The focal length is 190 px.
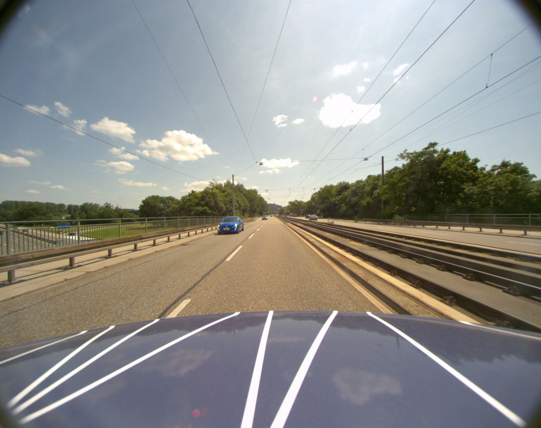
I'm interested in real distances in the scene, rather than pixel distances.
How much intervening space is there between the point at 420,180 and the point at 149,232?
109 ft

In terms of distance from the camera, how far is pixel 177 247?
33.9 feet

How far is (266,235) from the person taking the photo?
1484cm

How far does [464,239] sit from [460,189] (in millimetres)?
15290

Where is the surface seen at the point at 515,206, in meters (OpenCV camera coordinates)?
(24.12, -0.98, 18.76)

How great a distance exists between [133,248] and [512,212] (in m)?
31.8

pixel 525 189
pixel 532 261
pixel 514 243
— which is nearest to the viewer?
pixel 532 261

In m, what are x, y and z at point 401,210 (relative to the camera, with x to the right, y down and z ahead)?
(22.75, -1.02, 33.25)

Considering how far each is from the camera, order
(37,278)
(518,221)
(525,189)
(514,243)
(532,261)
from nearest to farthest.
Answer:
(37,278)
(532,261)
(514,243)
(518,221)
(525,189)

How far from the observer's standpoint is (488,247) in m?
9.09

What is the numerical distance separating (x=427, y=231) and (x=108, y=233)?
2547cm

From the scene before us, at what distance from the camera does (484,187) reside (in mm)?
20579

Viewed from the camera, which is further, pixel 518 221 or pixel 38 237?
pixel 518 221

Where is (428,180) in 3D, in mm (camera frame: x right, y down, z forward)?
(21323, -4900, 25820)

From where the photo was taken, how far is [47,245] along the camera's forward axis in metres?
7.94

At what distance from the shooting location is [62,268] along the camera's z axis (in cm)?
615

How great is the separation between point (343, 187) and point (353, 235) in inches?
2633

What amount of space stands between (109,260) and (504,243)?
19.2m

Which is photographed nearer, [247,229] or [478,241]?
[478,241]

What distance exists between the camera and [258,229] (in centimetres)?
2104

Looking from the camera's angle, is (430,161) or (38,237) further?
(430,161)

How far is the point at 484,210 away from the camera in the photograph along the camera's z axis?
65.8 ft

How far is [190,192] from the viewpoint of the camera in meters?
50.7
